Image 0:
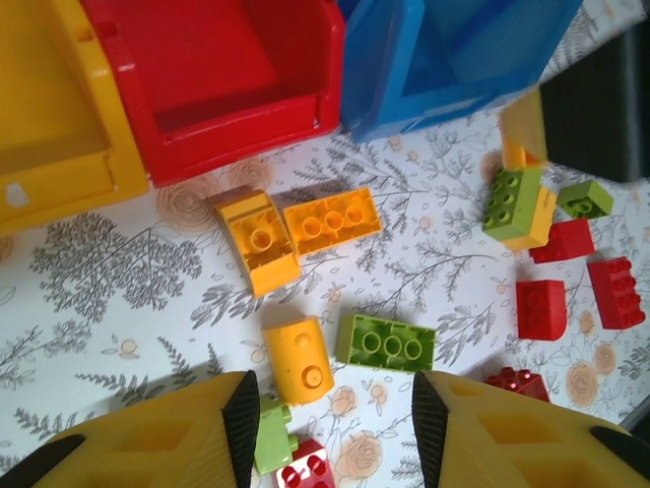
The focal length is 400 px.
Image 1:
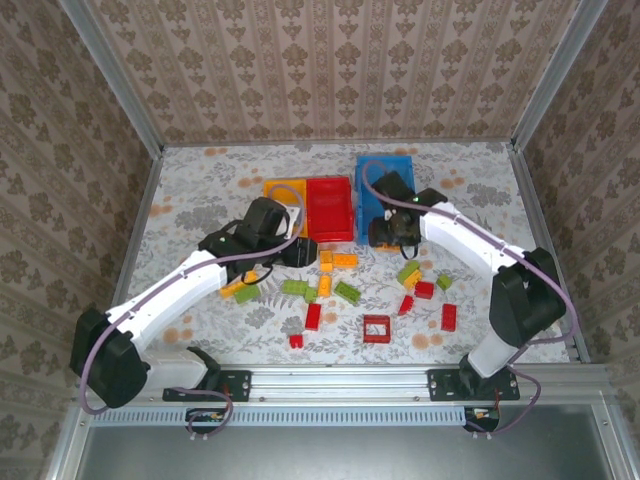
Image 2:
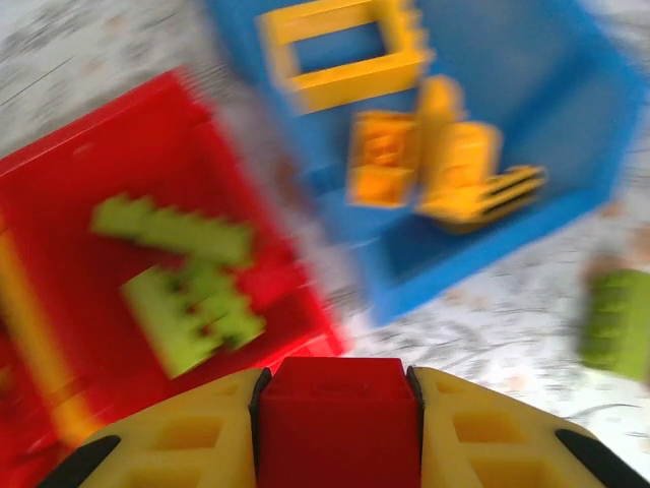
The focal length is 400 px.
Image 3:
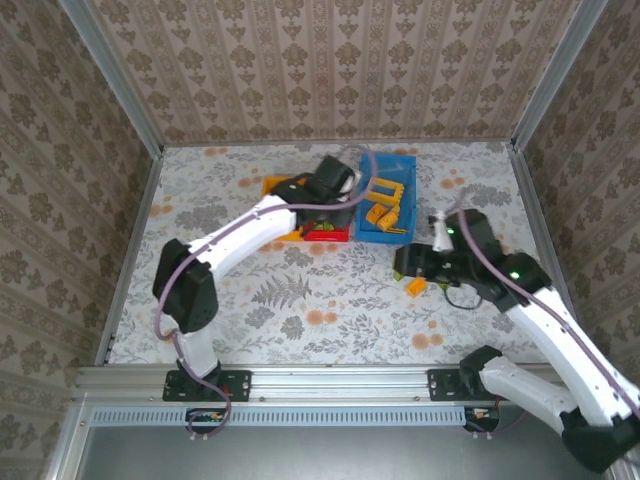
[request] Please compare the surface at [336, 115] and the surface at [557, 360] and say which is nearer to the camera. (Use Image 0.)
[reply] The surface at [336, 115].
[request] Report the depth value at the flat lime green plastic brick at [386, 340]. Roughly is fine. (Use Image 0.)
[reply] 10 in.
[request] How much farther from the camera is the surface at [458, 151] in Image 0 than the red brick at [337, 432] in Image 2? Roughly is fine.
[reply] 10 in.
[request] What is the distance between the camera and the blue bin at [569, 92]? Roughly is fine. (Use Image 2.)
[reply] 8 in.
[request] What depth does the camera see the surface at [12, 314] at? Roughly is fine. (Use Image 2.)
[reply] 7 in.
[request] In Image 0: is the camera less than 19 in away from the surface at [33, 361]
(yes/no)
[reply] Yes.
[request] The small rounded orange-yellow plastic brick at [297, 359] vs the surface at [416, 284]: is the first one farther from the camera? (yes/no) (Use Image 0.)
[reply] No.
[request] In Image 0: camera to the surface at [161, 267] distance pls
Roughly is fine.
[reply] 9 in.
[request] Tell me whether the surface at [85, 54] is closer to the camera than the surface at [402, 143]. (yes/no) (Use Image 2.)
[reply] No.
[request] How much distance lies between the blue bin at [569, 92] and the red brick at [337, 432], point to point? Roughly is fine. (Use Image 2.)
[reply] 8 in.
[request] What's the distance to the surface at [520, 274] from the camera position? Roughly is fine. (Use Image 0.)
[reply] 13 in.
